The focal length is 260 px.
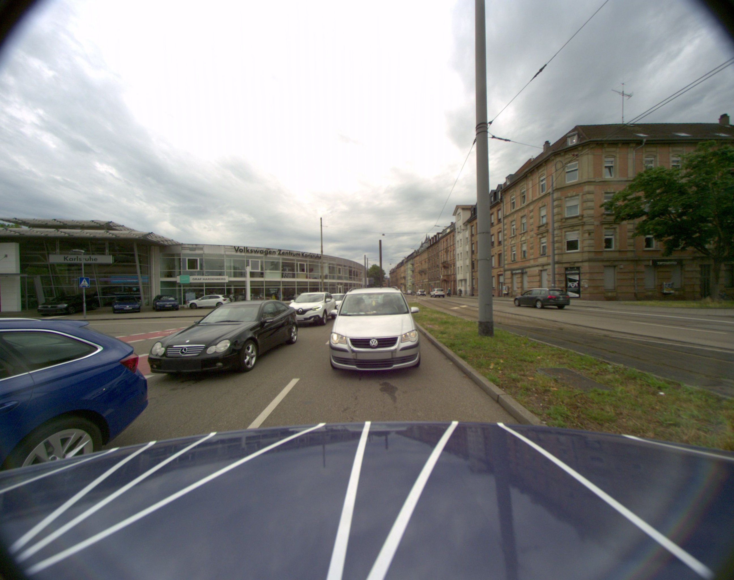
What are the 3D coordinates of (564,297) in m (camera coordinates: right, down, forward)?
(12.90, 0.29, 16.92)

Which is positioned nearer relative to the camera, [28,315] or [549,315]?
[549,315]

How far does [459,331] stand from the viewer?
364 inches

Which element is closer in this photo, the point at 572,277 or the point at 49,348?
the point at 49,348

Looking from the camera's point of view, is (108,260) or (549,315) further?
(108,260)

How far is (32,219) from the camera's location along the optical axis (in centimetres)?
2858

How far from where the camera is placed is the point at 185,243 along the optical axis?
95.2ft

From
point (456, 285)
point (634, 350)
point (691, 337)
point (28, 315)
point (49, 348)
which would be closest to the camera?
point (49, 348)

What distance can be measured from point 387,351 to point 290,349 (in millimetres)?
4216

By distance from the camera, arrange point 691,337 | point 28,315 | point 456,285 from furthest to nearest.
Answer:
point 456,285, point 28,315, point 691,337

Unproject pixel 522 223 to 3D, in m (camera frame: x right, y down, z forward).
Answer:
(19.84, -8.95, 33.29)

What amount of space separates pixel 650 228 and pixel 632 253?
9406 mm

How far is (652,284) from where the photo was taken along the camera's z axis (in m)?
25.6

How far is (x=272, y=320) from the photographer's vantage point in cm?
675

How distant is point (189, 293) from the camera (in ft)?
97.0

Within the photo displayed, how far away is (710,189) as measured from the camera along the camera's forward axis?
15037 millimetres

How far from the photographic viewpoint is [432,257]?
255 feet

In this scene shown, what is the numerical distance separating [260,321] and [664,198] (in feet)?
84.9

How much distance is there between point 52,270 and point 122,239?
789 cm

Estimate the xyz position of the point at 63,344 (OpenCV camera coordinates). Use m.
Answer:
(-2.63, 0.44, 2.22)

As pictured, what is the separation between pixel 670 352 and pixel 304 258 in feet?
116

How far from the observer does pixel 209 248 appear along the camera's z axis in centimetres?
2985

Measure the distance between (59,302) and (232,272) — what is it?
46.4 feet
